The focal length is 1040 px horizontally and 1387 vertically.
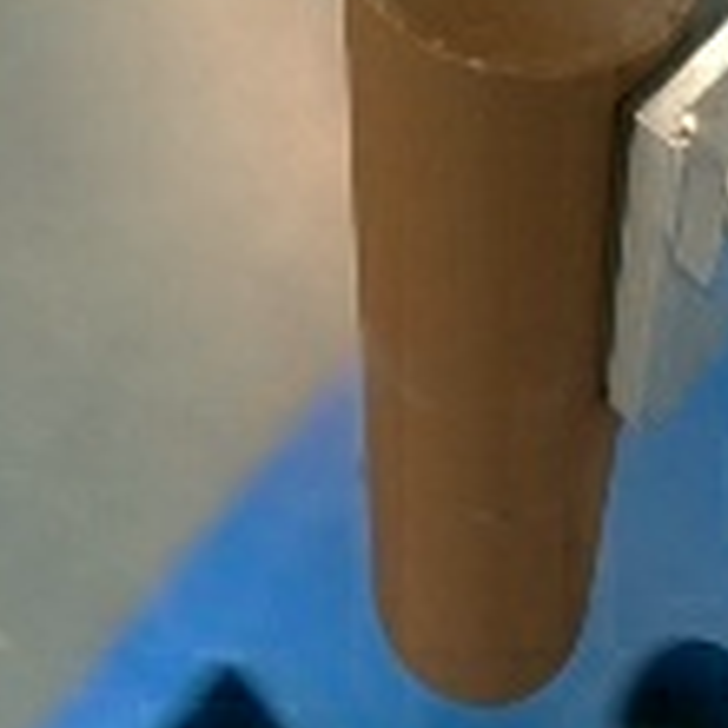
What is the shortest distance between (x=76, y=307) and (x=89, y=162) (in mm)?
49

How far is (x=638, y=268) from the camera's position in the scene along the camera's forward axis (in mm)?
119

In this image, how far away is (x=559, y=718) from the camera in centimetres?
24.5

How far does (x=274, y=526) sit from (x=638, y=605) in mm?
95

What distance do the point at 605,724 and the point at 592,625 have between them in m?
0.02

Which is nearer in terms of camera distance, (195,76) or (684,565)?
(684,565)

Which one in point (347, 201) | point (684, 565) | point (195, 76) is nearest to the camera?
point (684, 565)

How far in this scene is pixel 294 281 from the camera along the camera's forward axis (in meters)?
0.37

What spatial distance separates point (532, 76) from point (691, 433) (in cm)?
18.4

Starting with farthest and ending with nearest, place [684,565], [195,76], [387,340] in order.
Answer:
[195,76], [684,565], [387,340]

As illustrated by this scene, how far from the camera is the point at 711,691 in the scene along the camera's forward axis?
26.2 centimetres

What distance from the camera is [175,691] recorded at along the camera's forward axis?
0.26 meters

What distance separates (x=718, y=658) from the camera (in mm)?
253

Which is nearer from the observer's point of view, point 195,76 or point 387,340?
point 387,340

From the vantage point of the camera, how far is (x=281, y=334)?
35.8 cm

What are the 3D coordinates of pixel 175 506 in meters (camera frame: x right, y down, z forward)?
(-0.058, 0.034, 0.334)

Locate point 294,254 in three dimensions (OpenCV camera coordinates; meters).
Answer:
(-0.023, -0.028, 0.371)

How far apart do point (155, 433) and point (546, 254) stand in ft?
0.79

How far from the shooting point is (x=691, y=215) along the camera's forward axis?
110 mm

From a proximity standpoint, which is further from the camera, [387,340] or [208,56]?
[208,56]

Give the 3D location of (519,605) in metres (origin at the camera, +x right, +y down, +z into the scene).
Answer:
(0.025, 0.029, 0.165)

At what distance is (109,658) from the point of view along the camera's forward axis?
26.1cm

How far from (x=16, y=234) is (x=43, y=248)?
11 millimetres
